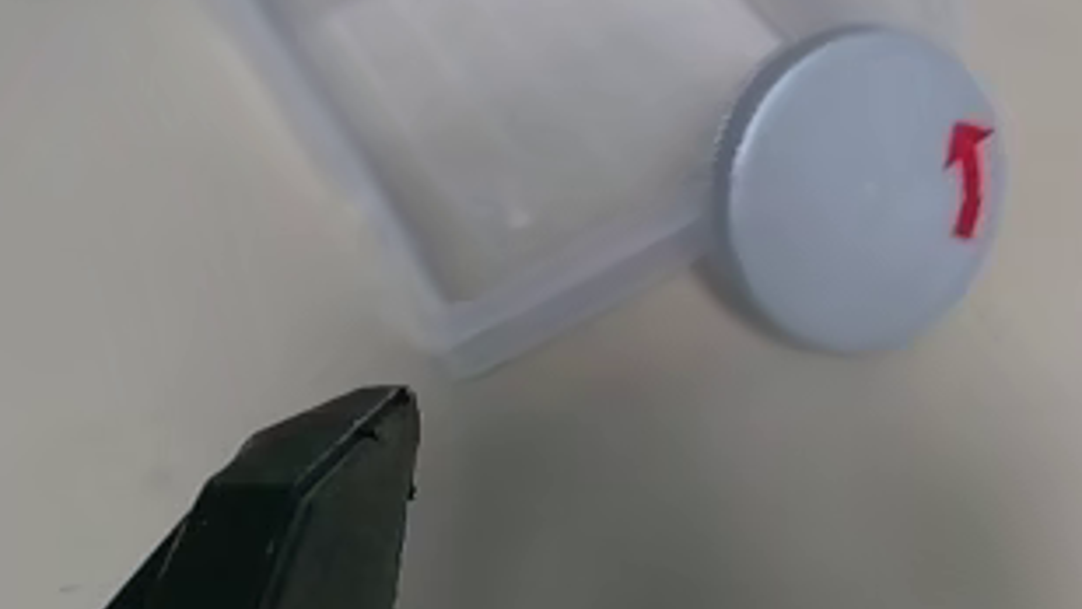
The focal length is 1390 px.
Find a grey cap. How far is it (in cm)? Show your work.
Location: (852, 194)
Edge pixels: (830, 353), (882, 28)
Apparent size = √((882 - 830)² + (353 - 28)²) = 329 px
Actual size ≈ 5.1 cm
Depth = focal length × actual size / apparent size = 1390 × 5.1 / 329 = 21.5 cm
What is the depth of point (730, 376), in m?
0.23
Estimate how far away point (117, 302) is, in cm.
23.8
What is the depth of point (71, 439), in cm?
22.5
